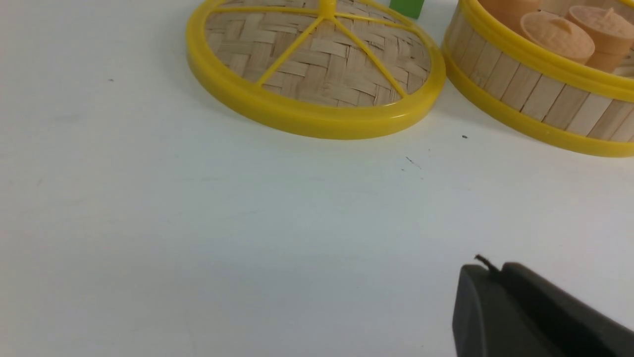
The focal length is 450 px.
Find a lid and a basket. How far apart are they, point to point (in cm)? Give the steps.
Lid: at (549, 30), depth ≈ 35.2 cm
Basket: at (564, 102), depth ≈ 34.5 cm
Difference across the image ≈ 5.8 cm
Depth difference = 35.2 - 34.5 = 0.7 cm
Total distance = √(difference across the image² + depth difference²) = √(5.8² + 0.7²) = 5.8 cm
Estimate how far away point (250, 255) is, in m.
0.24
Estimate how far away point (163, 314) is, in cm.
21.0
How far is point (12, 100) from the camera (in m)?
0.30
